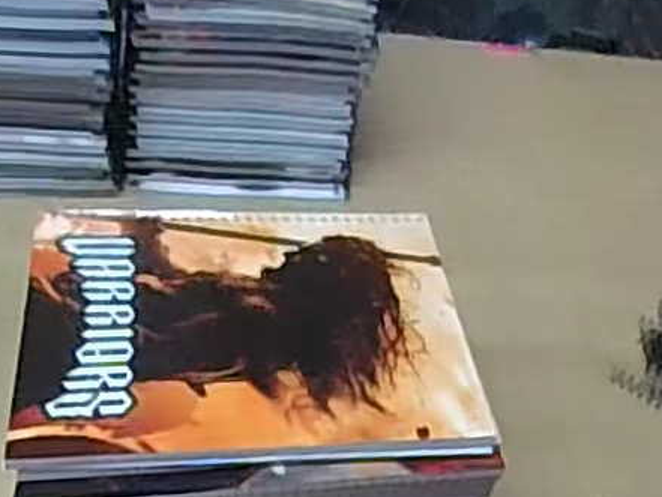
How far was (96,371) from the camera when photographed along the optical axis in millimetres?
419

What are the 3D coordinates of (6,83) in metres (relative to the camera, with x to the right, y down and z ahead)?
(-0.210, -0.107, 0.642)

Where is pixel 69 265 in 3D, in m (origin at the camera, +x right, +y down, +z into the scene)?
(-0.123, 0.008, 0.466)

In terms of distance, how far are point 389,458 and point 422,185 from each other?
15.41 inches

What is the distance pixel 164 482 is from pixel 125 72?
0.346m

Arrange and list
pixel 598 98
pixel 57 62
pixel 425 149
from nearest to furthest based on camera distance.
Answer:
pixel 57 62, pixel 425 149, pixel 598 98

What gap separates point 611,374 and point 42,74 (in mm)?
415

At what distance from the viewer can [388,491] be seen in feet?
1.378

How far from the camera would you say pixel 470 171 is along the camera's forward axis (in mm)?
783

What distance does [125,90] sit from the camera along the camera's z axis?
665 mm

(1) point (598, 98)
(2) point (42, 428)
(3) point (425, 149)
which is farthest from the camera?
(1) point (598, 98)

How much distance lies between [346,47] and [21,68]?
213 mm

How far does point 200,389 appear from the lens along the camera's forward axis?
41.8cm

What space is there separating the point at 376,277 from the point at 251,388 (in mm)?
97

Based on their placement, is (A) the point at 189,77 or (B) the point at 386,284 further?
(A) the point at 189,77

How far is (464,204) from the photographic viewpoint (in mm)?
746

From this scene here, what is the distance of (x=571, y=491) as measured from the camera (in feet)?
1.878

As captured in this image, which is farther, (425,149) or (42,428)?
(425,149)

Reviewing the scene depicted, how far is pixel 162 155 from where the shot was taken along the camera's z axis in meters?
0.705

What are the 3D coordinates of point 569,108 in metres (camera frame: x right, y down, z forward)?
(0.213, -0.125, 0.873)

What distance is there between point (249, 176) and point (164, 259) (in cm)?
26.0

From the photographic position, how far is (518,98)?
0.874 m

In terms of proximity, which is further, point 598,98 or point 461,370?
point 598,98
